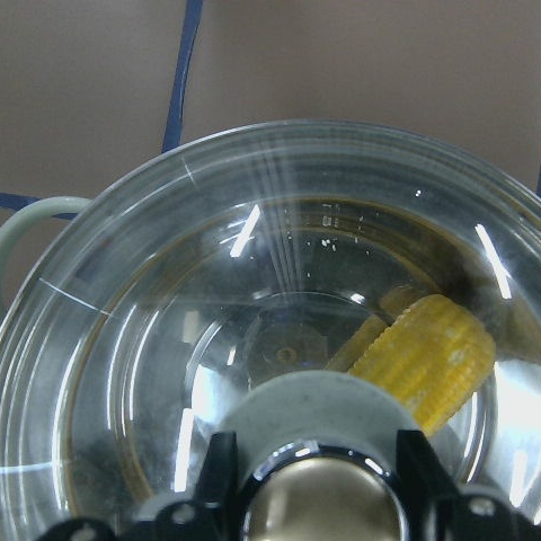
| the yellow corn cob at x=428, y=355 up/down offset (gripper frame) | Up: 10 millimetres. |
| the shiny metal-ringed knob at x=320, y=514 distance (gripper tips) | 30 millimetres. |
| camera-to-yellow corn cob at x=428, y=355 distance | 240 millimetres. |
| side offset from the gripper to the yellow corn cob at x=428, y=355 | Right: 57 millimetres. |
